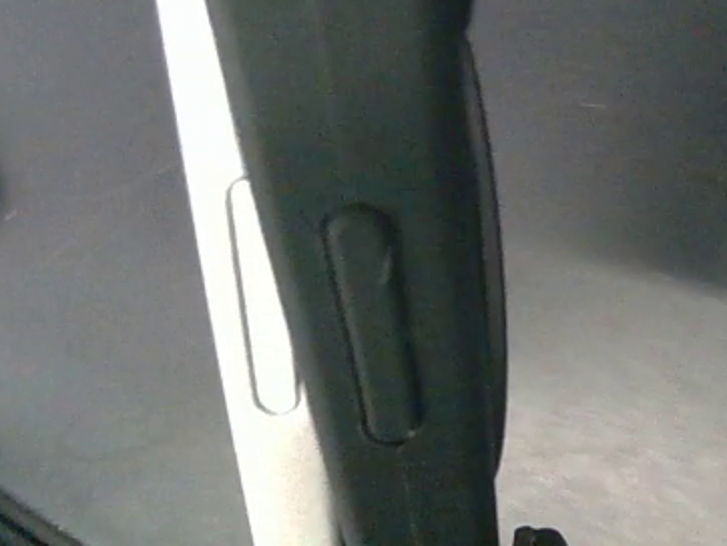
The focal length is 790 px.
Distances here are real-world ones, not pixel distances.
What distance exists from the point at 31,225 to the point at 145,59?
10.4cm

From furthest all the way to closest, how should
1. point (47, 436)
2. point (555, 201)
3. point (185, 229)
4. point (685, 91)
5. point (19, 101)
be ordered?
point (47, 436) > point (19, 101) > point (185, 229) > point (555, 201) > point (685, 91)

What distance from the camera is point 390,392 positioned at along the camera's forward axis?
0.167ft

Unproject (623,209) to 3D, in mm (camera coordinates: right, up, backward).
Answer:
(63, 15, -185)

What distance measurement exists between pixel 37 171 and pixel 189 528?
15.9 cm

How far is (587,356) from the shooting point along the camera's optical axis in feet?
0.643

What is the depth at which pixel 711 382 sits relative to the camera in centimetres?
17.6

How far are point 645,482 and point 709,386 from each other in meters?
0.031

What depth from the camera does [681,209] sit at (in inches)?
6.93

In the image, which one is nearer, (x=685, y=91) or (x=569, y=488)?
(x=685, y=91)

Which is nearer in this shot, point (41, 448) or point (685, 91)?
point (685, 91)

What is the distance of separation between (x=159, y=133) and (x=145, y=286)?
5.8cm

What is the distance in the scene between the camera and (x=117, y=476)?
336 mm

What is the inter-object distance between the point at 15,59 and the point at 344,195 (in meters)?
0.339

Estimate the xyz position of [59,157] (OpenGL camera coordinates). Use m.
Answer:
(-0.120, 0.046, -0.331)

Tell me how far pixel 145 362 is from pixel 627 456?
193 millimetres

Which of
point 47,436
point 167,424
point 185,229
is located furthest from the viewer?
point 47,436

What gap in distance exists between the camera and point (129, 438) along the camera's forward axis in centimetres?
32.7

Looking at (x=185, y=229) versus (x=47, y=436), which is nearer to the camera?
(x=185, y=229)

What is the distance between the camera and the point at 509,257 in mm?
207

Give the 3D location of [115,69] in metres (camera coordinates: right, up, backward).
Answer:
(-0.089, 0.074, -0.301)

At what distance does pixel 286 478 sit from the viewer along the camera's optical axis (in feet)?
0.206

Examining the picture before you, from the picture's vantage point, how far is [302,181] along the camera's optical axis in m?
0.044
